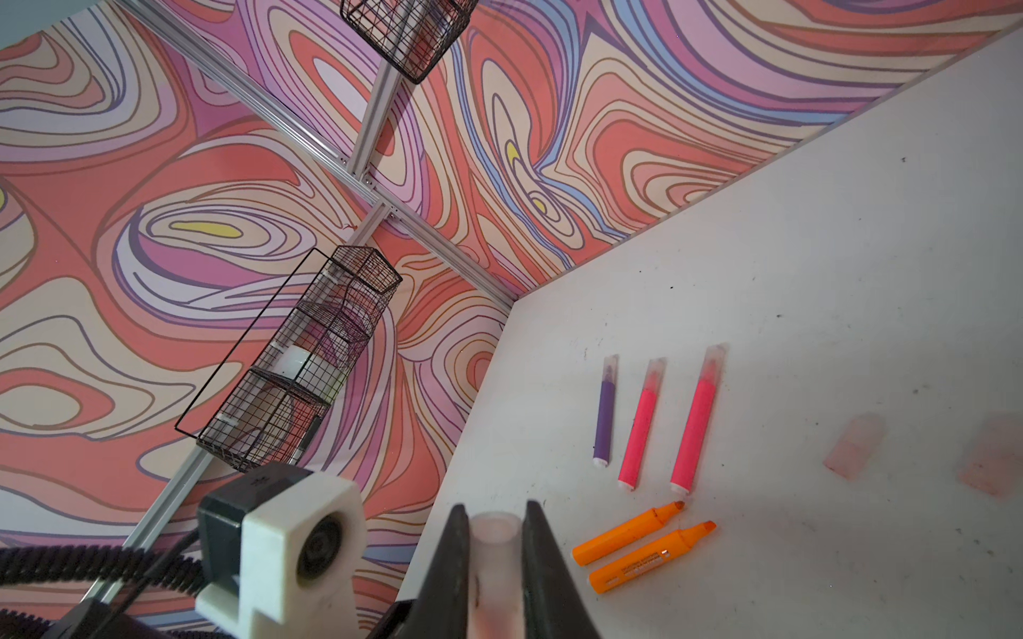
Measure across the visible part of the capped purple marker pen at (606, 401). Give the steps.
Actual size: about 13.5 cm
Opposite edges: (601, 464), (610, 356)
Size in the image = sqrt((610 - 601)^2 + (464 - 356)^2) = 108 px
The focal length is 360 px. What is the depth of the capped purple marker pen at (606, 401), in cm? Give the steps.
Depth = focal length * actual size / size in the image = 360 * 13.5 / 108 = 45.0 cm
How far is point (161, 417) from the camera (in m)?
0.551
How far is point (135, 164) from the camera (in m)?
0.613
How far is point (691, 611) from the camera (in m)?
0.257
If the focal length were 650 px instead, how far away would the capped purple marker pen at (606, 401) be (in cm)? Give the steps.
Depth = focal length * actual size / size in the image = 650 * 13.5 / 108 = 81.2 cm
